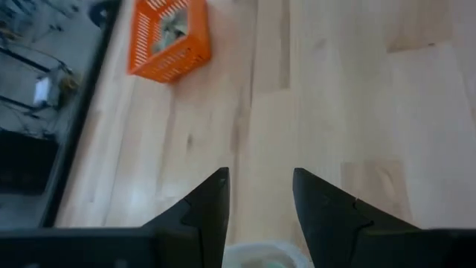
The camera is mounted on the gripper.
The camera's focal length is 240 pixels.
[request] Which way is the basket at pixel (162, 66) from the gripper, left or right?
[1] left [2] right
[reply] 1
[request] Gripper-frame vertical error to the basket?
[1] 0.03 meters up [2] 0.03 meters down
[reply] 1
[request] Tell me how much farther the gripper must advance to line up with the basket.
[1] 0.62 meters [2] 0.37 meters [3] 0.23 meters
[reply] 3
